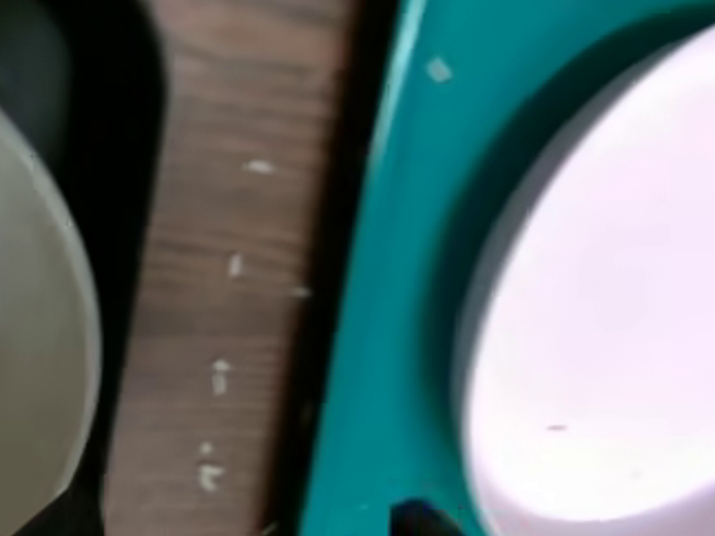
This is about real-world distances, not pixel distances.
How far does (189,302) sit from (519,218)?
8.3 centimetres

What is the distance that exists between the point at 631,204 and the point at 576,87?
0.127 feet

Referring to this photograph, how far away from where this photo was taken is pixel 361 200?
6.58 inches

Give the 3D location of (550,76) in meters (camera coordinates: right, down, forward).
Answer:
(0.048, -0.049, 0.193)

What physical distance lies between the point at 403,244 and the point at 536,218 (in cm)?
3.3

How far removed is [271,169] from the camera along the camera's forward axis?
16.9 cm

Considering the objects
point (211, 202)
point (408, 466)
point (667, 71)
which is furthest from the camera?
point (408, 466)

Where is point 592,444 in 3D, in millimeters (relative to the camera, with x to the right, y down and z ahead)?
(74, 57, 244)

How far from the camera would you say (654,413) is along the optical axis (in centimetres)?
25.4

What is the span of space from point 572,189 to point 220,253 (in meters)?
0.093

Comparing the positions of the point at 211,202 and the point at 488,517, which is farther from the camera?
the point at 488,517

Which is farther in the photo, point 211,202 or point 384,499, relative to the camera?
point 384,499

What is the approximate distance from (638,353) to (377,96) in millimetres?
124

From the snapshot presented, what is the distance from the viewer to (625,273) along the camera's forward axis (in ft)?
0.733

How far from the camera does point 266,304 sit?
0.590 ft

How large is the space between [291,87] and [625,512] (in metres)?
0.193

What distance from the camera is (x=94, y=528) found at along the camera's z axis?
0.285ft

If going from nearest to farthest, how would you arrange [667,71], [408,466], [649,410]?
[667,71] < [408,466] < [649,410]

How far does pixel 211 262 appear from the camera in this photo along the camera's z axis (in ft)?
0.556

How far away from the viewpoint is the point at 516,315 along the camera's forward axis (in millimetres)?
205

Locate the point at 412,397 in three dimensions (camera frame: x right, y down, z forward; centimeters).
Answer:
(1.5, 3.7, 20.8)

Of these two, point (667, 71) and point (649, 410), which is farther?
point (649, 410)

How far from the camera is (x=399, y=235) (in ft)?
0.617
